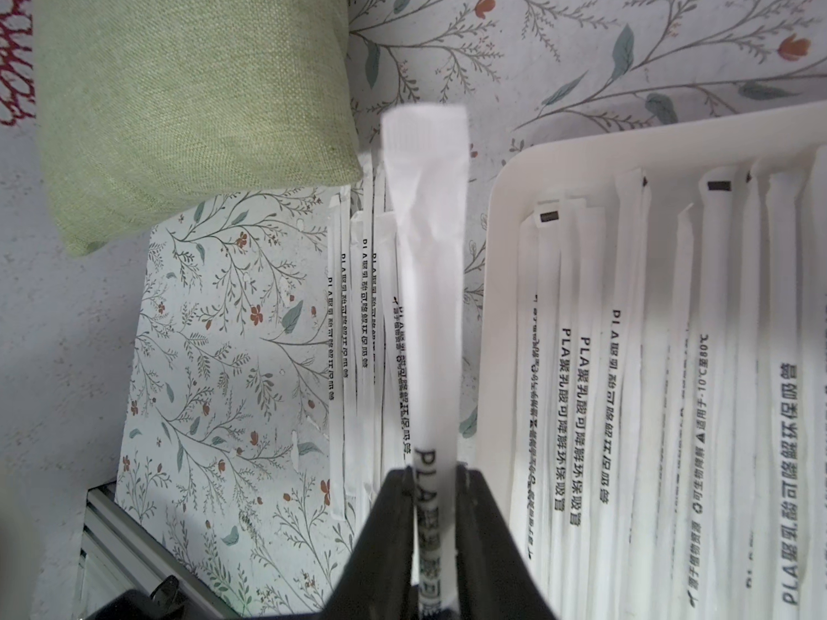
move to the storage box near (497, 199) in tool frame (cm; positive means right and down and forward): (+3.5, -3.4, +14.2)
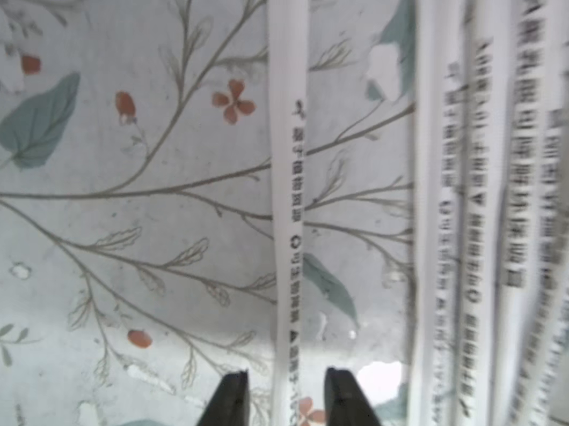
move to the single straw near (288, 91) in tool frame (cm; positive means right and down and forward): (-0.2, -6.4, +4.3)
